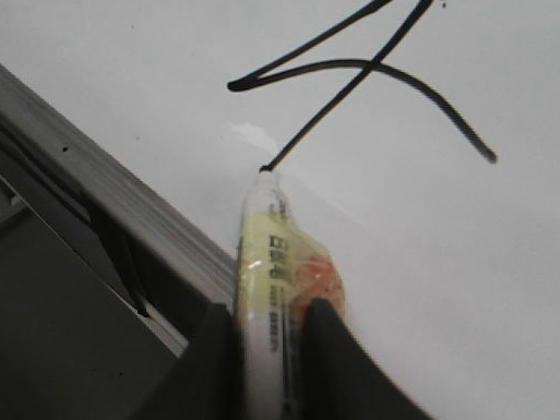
**Question:** From this vantage point, how far off is point column 448, row 121 in meters?
**Answer:** Point column 448, row 121 sits 0.17 meters from the camera.

**Question:** Camera-to-point column 384, row 110 range in meters?
**Answer:** Measured from the camera, point column 384, row 110 is 0.18 meters away.

**Question:** Find the depth of point column 490, row 56. I need it in meters.
**Answer:** The photo places point column 490, row 56 at a depth of 0.16 meters.

**Question:** Depth reading at point column 513, row 75 in meters?
**Answer:** Point column 513, row 75 sits 0.16 meters from the camera.

**Question:** Say the depth of point column 330, row 226. I need it in meters.
**Answer:** The depth of point column 330, row 226 is 0.19 meters.

**Question:** Can you tell me which is farther away, point column 306, row 134 or point column 13, row 407?
**Answer:** Seen from the camera, of point column 306, row 134 and point column 13, row 407 the further one is point column 13, row 407.

**Question:** Please determine how far apart point column 13, row 407 and point column 306, row 134 are. I need it in meters.
**Answer:** The straight-line distance between point column 13, row 407 and point column 306, row 134 is 1.01 meters.

**Question:** How far is point column 384, row 110 from point column 490, row 56 in meters?
**Answer:** Measured in 3D, the distance from point column 384, row 110 to point column 490, row 56 is 0.03 meters.

